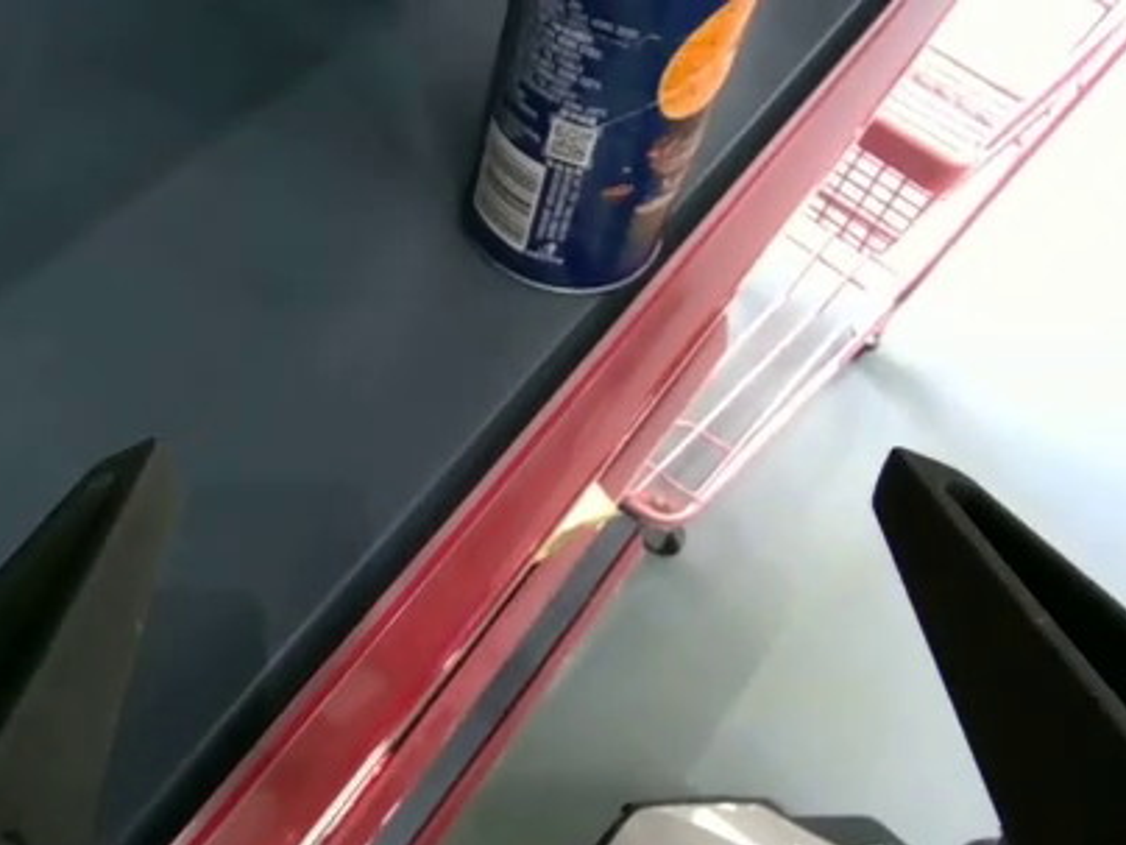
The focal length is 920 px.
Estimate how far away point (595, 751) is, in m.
1.151
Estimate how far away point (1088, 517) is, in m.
1.385
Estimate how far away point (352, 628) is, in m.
0.233
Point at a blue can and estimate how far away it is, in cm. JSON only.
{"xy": [614, 65], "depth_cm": 22.2}
